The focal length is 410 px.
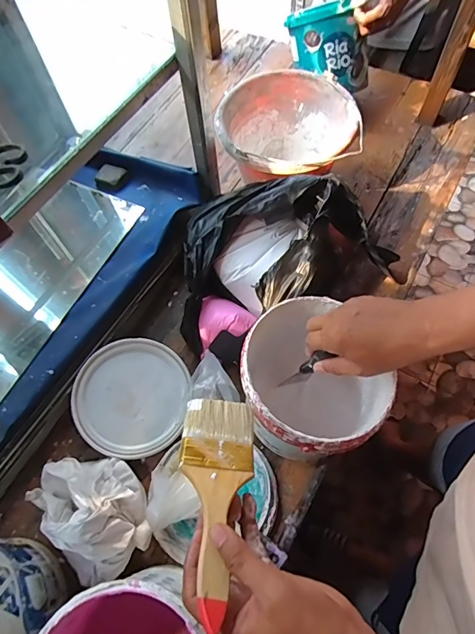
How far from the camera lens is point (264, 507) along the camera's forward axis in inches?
22.22

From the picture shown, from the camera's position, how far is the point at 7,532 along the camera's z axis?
57.8 cm

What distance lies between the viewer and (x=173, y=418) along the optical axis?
0.621m

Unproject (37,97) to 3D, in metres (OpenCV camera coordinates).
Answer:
(-0.409, -0.448, 0.830)

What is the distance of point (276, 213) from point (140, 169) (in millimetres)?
328

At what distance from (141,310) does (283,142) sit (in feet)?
1.558

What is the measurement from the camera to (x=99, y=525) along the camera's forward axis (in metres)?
0.468

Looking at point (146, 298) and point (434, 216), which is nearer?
point (146, 298)

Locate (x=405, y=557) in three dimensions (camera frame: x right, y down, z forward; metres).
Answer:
(0.479, 0.683, 1.155)

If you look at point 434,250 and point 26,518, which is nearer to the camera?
point 26,518

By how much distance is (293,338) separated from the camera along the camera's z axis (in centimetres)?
63.0

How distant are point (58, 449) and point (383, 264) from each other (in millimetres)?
605

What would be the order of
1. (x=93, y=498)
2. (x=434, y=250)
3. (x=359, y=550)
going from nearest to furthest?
(x=93, y=498) → (x=359, y=550) → (x=434, y=250)

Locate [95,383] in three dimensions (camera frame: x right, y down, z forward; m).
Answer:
(-0.218, 0.102, 0.623)

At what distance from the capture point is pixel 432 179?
0.828 m

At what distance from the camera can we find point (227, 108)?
0.740 m

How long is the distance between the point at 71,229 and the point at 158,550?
37.42 inches

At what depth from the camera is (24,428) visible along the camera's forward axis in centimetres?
59.8

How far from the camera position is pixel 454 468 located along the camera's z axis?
2.383ft

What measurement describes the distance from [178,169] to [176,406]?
428 millimetres

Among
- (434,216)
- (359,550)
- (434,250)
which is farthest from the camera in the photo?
(434,250)

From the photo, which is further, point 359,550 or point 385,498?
point 385,498

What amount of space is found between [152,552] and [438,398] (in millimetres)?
1129
